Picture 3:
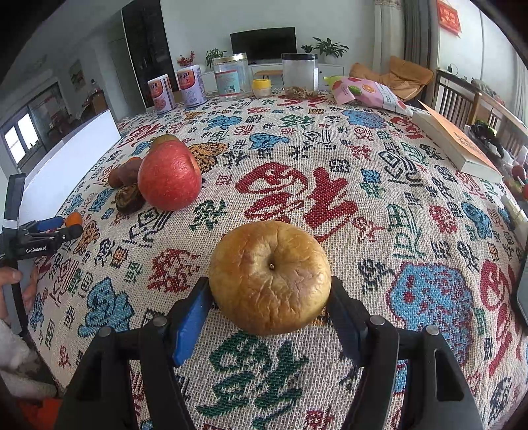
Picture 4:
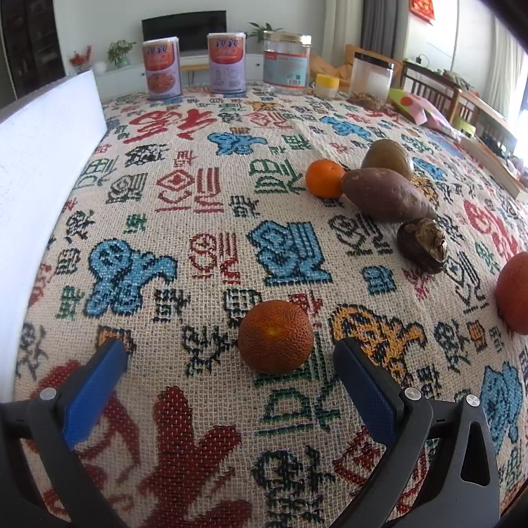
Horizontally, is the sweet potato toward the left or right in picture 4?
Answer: right
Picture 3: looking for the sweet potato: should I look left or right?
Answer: left
